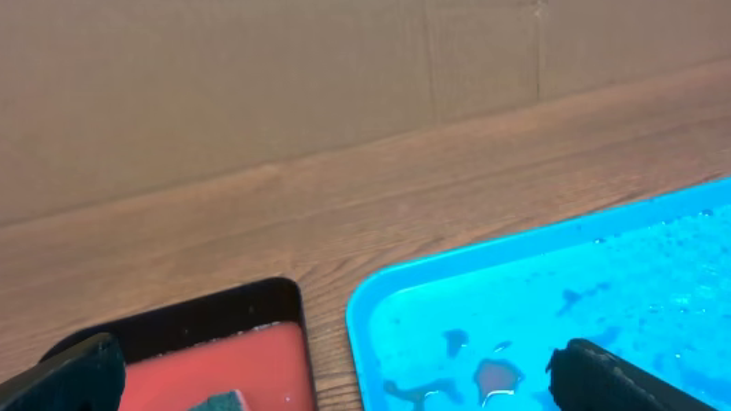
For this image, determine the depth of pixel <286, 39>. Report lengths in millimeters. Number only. 550
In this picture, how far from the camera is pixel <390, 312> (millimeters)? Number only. 334
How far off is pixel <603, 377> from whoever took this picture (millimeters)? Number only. 83
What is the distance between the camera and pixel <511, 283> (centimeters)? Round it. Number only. 34
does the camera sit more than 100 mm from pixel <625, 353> Yes
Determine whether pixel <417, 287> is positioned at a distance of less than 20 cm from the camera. No
